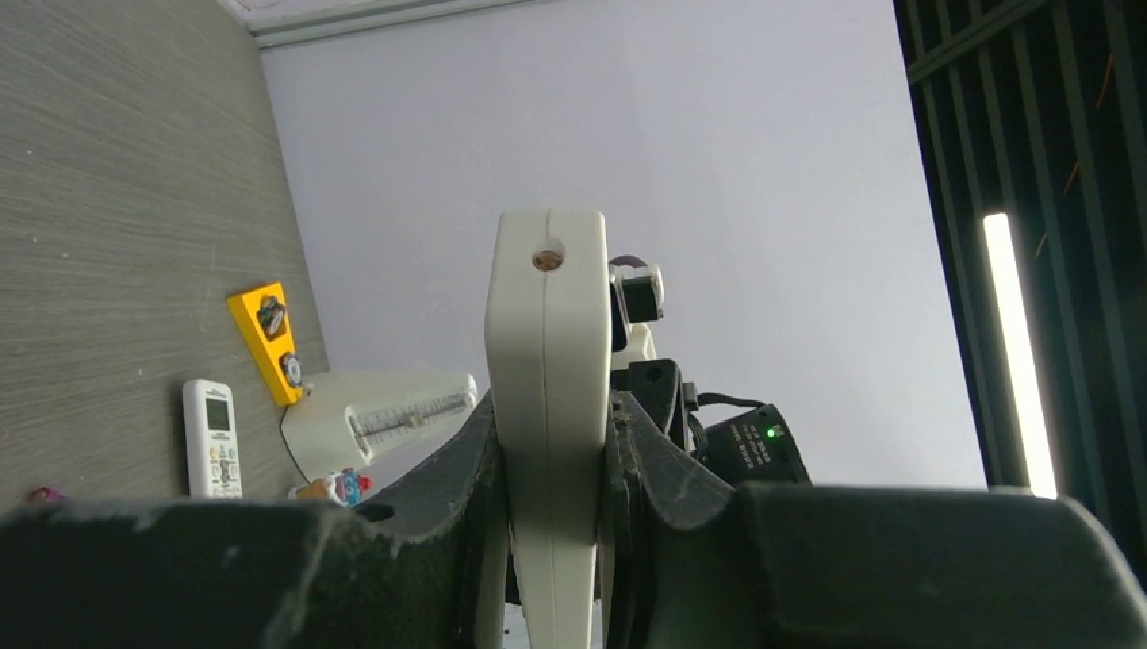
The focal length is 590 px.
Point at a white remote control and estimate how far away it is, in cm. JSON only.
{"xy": [208, 404], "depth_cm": 45.5}
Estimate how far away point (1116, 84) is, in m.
1.906
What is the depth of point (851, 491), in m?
0.035
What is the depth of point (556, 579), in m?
0.137
